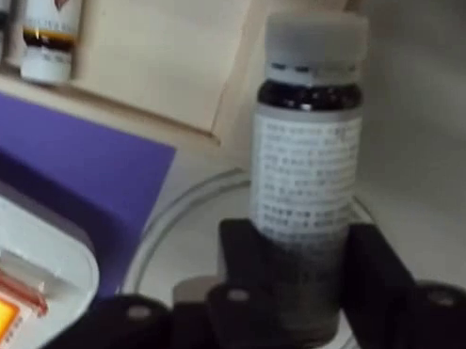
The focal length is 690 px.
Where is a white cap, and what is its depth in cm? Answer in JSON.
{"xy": [46, 67], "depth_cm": 30.4}
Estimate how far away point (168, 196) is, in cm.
34.9
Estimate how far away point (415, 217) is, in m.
0.377
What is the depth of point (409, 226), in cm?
37.8
